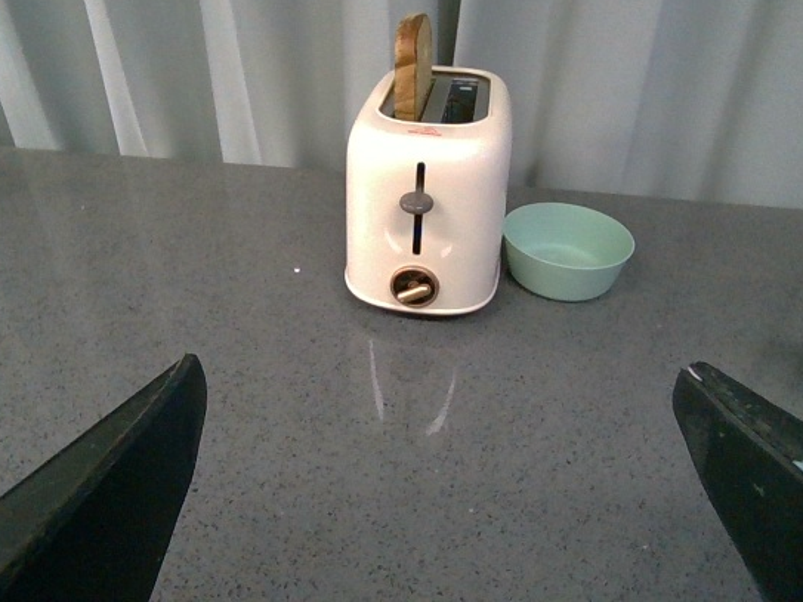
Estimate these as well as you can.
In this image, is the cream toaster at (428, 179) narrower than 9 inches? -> yes
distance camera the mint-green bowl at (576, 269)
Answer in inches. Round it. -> ~19 inches
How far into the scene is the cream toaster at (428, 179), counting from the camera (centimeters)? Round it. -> ~43 centimeters
